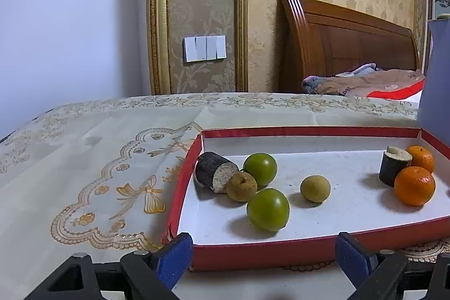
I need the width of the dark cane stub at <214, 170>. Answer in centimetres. Around 3.7 centimetres
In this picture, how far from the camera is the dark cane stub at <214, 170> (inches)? Around 10.1 inches
